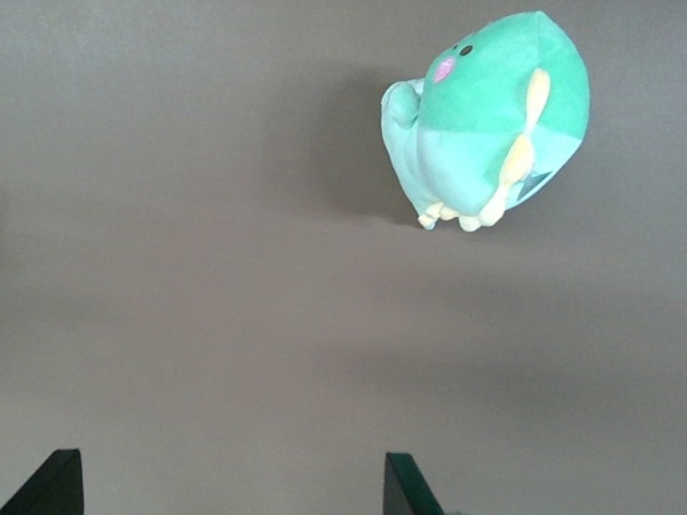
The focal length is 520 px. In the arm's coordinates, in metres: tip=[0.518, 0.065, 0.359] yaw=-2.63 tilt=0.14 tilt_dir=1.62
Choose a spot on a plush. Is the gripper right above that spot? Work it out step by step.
Plush: at (479, 132)
Where the gripper would land: (281, 249)
Error right in the image ≈ 0.131 m
Error up in the image ≈ 0.108 m
Image right, in the arm's axes = (cos(yaw), sin(yaw)) = (cos(-2.63), sin(-2.63)) = (-0.872, -0.490)
Image up, in the arm's axes = (-sin(yaw), cos(yaw)) = (0.490, -0.872)
Move = error right · image right + error up · image up = 0.131 · (-0.872, -0.490) + 0.108 · (0.490, -0.872) = (-0.061, -0.158) m
Goal = tip + move = (0.518, 0.065) + (-0.061, -0.158) = (0.457, -0.093) m
Distance to move = √((-0.061)² + (-0.158)²) = 0.169 m
Lined up (within 0.02 m)? 0.169 ≥ 0.02, so no
